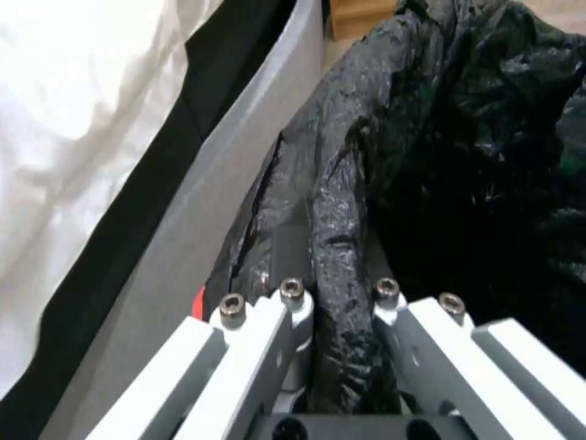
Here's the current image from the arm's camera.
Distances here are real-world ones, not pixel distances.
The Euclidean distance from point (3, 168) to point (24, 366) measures 12.0 cm.
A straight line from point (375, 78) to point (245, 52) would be 54.7 cm long.
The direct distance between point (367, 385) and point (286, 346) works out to 2.5 cm.
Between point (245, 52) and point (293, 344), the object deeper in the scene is point (245, 52).
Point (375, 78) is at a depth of 12.5 cm.
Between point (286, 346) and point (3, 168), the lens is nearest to point (286, 346).
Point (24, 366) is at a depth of 23.6 cm.
